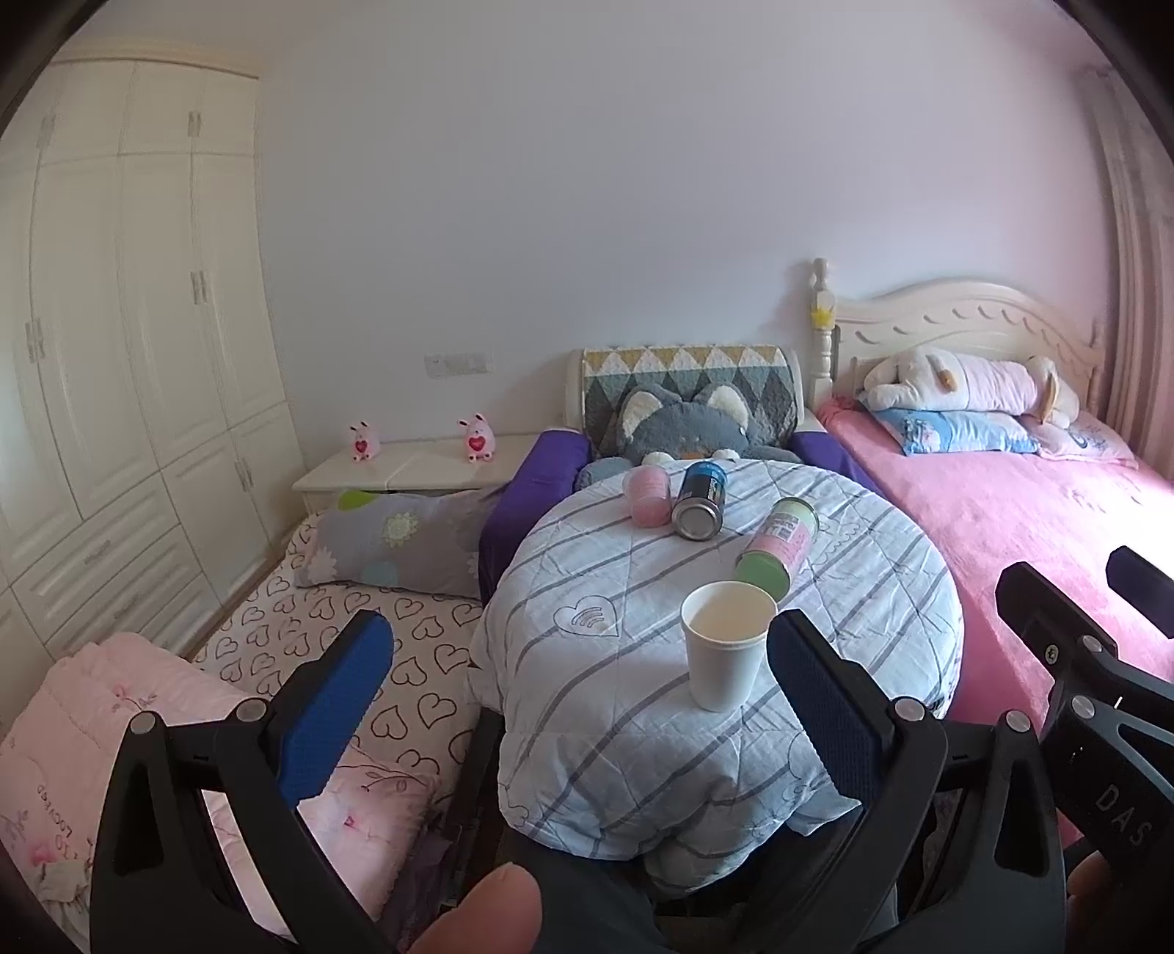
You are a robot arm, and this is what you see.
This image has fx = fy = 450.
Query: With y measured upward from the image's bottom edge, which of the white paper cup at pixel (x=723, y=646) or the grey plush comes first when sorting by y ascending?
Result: the white paper cup
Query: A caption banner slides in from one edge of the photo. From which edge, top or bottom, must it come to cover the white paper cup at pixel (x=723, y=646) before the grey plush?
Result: bottom
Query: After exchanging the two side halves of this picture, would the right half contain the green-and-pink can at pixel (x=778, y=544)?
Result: no
